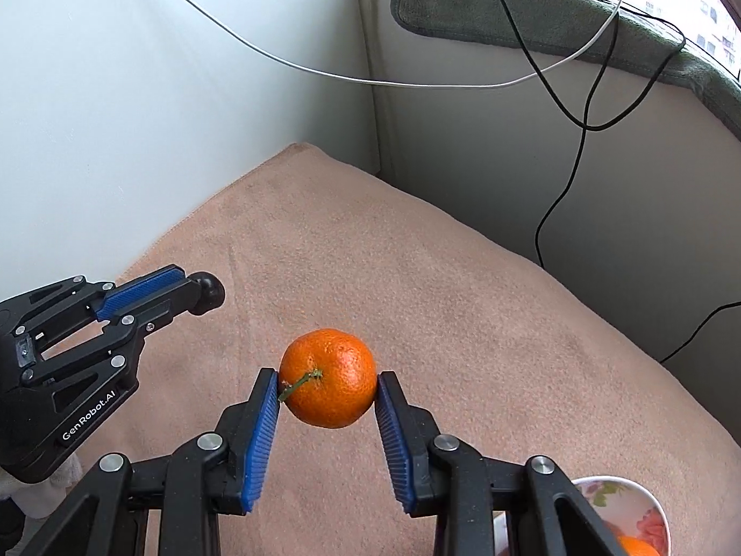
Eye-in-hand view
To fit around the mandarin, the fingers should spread 32 millimetres.
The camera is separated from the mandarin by 99 millimetres.
